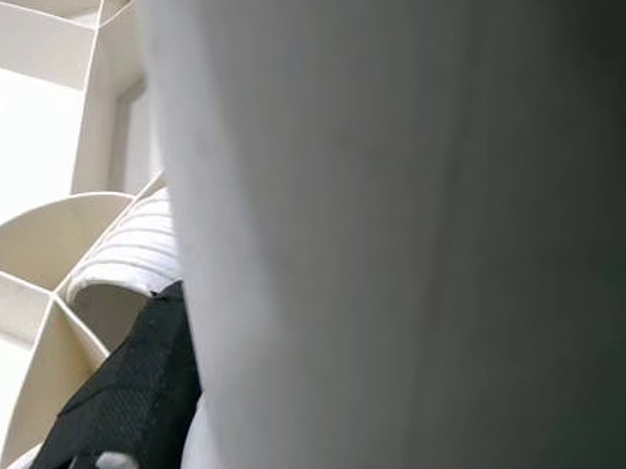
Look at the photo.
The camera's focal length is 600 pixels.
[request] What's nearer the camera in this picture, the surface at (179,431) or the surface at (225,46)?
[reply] the surface at (225,46)
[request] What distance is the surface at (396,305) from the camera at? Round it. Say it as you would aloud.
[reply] five centimetres
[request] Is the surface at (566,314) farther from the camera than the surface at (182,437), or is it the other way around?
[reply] the surface at (182,437)
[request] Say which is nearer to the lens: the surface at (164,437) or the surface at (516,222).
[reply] the surface at (516,222)
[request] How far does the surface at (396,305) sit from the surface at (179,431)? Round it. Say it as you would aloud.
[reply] three centimetres
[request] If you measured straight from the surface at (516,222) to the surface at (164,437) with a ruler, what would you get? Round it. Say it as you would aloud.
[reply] four centimetres
